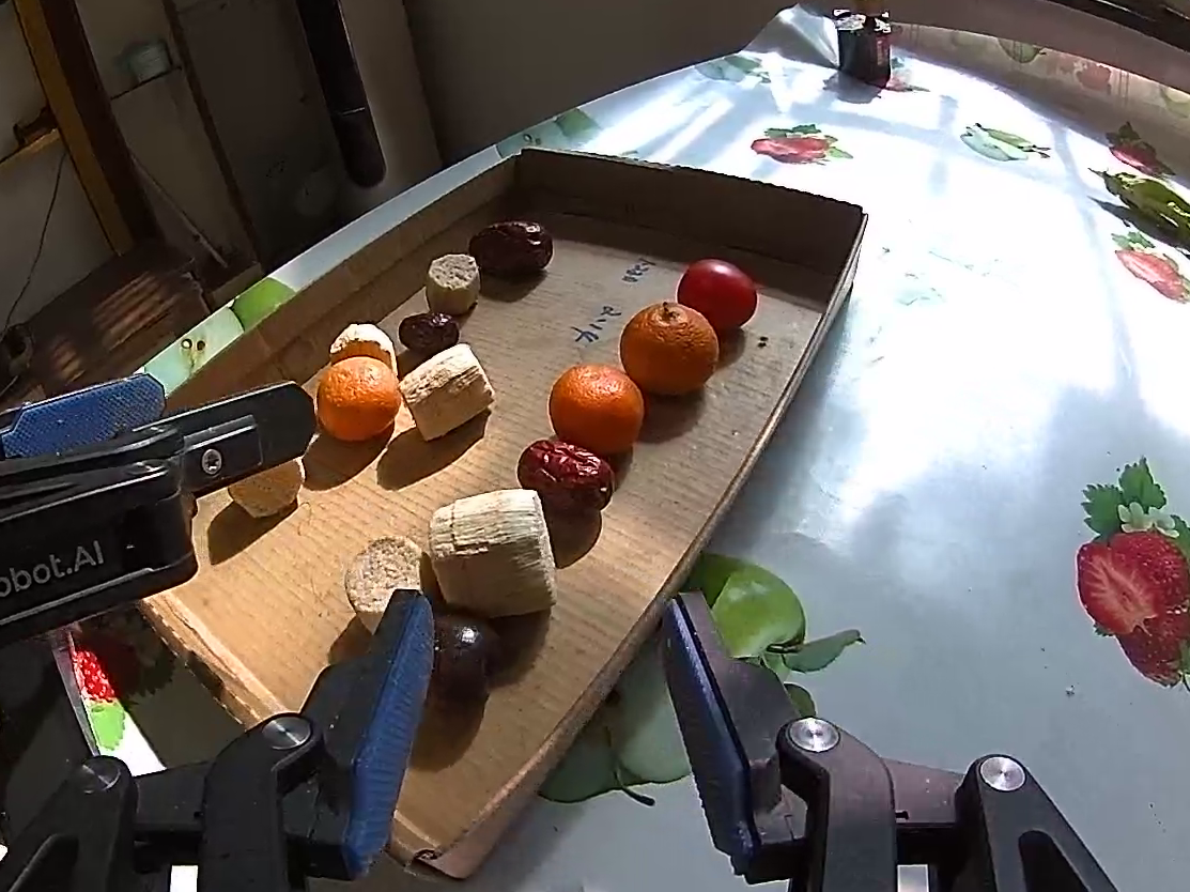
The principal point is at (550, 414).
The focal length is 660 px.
[request] Give the 3D coordinates of the stray beige chunk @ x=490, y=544 relative to the camera origin, in centimeters, with the axis convention x right, y up, z backward.
[reply] (-1.3, -2.8, -16.6)
